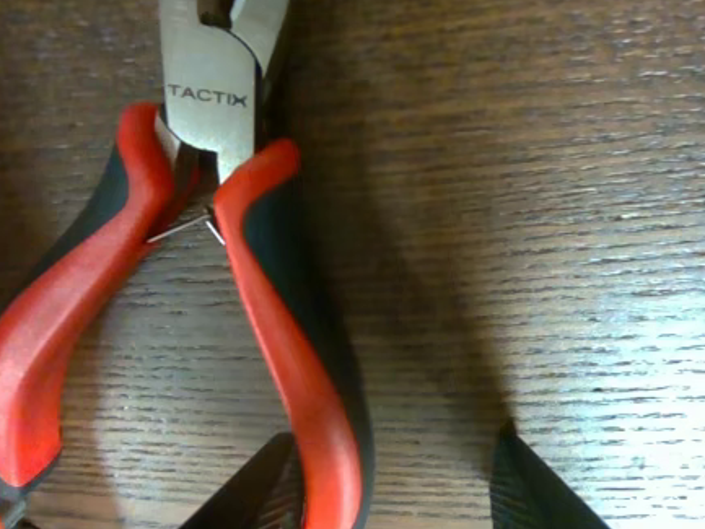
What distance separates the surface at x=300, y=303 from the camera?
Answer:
3.0 inches.
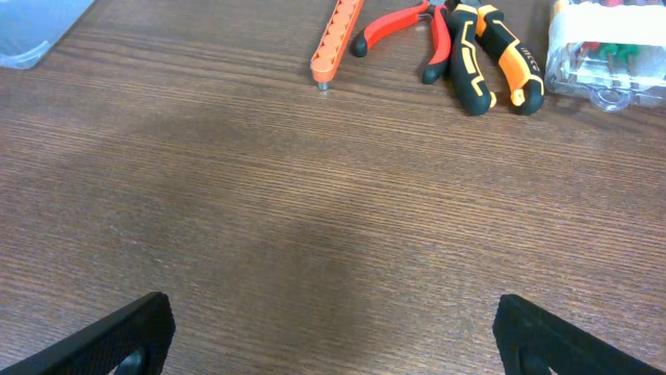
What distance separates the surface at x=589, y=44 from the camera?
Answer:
9.0 inches.
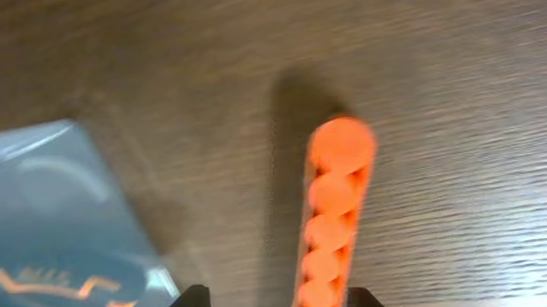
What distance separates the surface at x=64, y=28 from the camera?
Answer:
6.0 inches.
